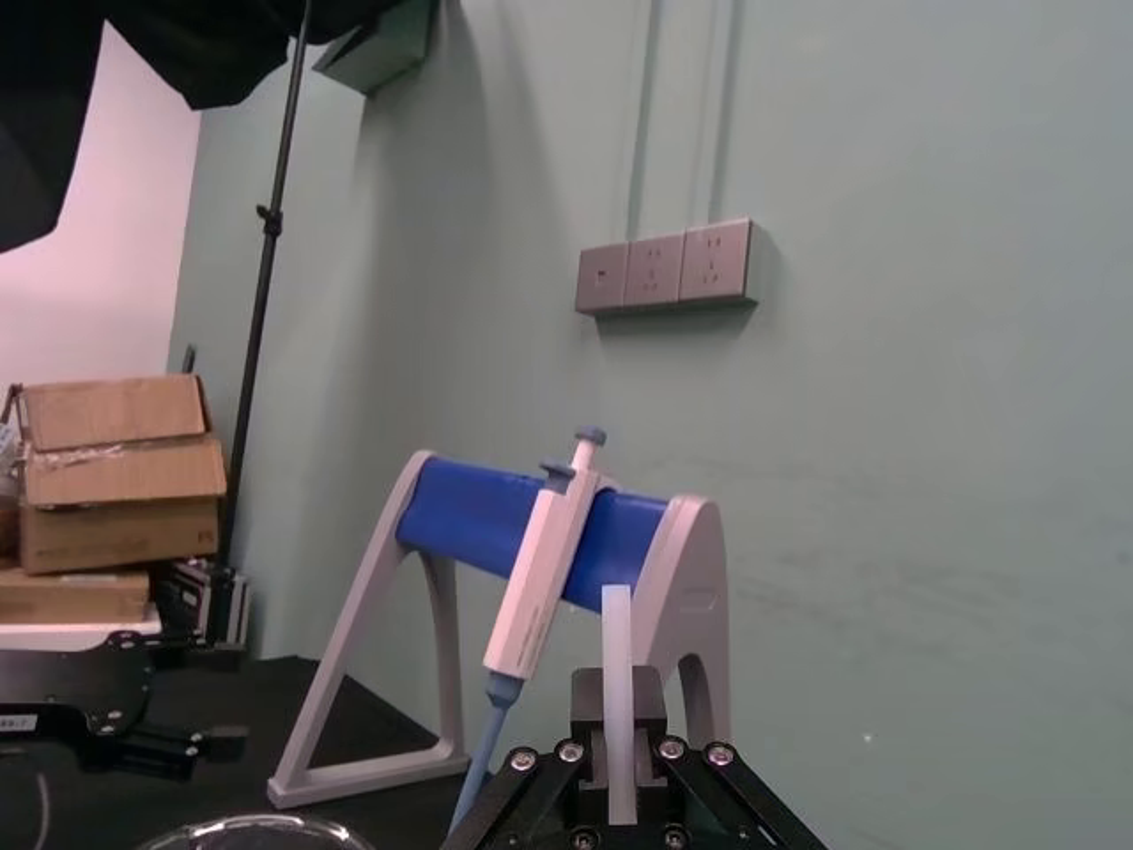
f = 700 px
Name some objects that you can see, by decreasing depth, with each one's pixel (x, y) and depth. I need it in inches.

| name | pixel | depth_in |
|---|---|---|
| cardboard box | [114, 473] | 63.0 |
| cardboard box | [94, 597] | 61.0 |
| black softbox | [211, 52] | 46.0 |
| grey wall socket | [709, 264] | 31.6 |
| blue and white pipette stand | [569, 535] | 15.3 |

